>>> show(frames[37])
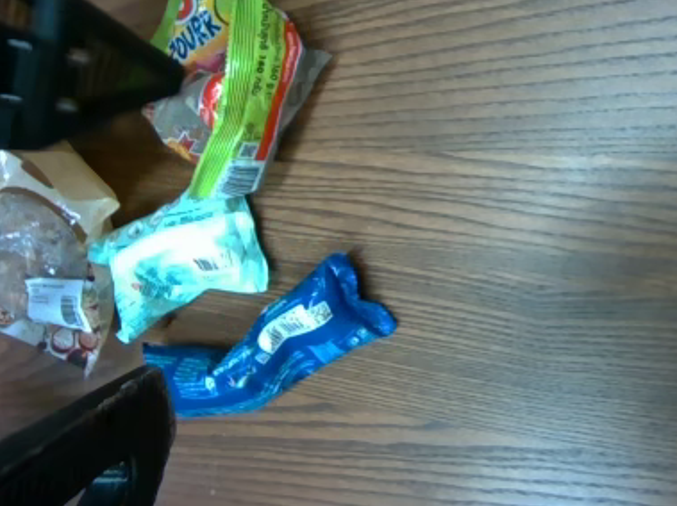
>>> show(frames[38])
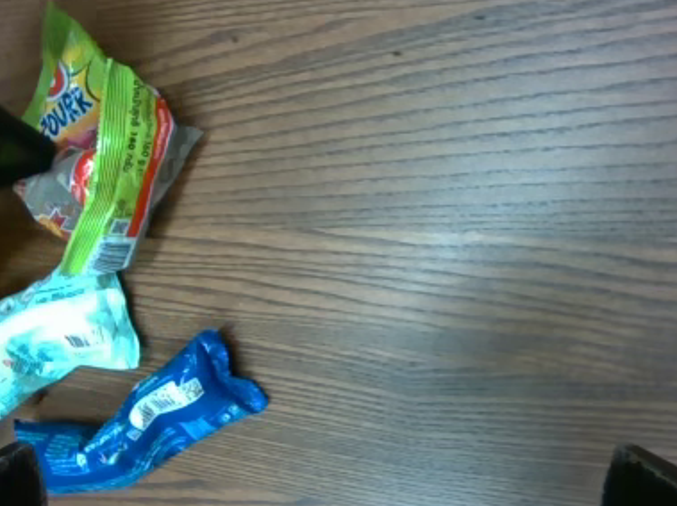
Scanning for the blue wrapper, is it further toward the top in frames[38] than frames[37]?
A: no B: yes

A: no

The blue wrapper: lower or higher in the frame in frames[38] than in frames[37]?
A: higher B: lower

B: lower

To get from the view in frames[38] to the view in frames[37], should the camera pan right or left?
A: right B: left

B: left

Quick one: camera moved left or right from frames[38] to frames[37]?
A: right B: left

B: left

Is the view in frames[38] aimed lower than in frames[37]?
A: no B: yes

A: no

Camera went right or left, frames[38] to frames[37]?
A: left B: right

A: left

